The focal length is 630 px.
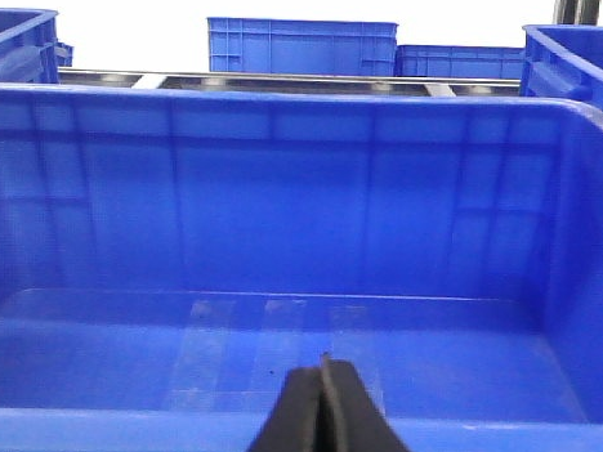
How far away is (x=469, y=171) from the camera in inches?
16.94

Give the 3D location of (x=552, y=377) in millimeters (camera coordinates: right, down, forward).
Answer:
(158, 96, 394)

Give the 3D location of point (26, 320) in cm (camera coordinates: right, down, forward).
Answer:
(-19.5, 6.7, 45.6)

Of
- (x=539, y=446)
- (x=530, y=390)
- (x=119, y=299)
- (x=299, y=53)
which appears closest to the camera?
(x=539, y=446)

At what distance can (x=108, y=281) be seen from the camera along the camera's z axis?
48.4 centimetres

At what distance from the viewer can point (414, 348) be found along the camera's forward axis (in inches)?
16.57

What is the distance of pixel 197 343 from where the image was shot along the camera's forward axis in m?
0.428

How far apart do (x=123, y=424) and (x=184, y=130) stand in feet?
0.968

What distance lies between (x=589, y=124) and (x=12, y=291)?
41.6 centimetres

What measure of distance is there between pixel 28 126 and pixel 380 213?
9.71 inches

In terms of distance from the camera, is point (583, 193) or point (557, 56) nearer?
point (583, 193)

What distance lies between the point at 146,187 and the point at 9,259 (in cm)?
11.9

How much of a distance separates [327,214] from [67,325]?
0.199m

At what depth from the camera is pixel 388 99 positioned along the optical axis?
418 mm

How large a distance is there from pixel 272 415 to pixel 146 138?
36.5 cm

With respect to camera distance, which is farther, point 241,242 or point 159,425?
point 241,242

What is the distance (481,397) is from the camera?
0.377 m

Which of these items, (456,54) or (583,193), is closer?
(583,193)

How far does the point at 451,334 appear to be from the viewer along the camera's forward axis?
436 millimetres

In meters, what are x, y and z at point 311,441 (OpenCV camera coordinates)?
(0.001, 0.030, 0.086)

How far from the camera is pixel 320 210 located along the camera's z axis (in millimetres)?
448

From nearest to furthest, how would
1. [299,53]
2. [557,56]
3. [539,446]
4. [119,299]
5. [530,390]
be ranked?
[539,446] < [530,390] < [119,299] < [557,56] < [299,53]

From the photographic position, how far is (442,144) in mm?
423
